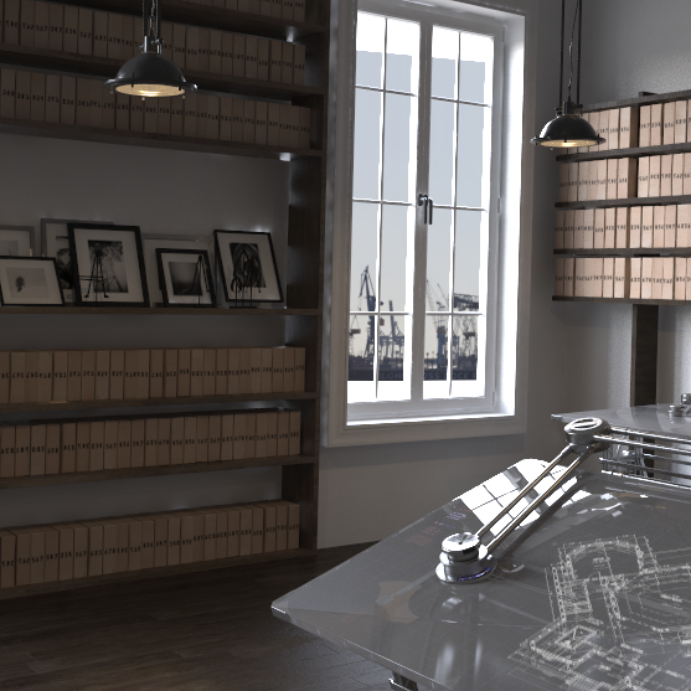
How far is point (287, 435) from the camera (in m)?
5.645
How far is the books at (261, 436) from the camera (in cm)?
560.6
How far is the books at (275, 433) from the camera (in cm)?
564.4
